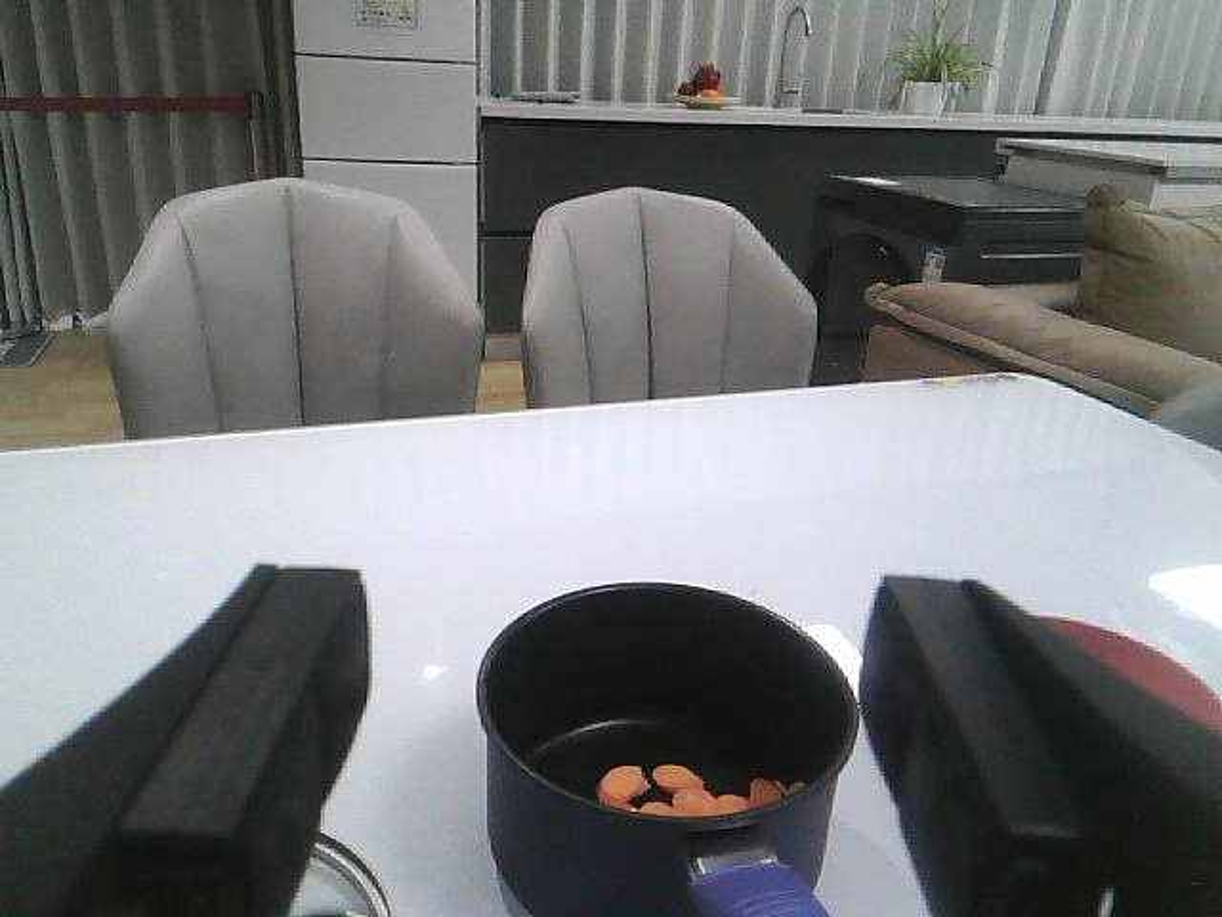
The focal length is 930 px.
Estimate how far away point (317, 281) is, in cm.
130.8
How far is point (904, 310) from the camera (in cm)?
186.6
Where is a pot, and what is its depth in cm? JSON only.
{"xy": [631, 673], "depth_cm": 50.4}
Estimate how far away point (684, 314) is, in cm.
145.5
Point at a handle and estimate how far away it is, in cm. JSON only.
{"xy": [757, 889], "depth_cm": 32.3}
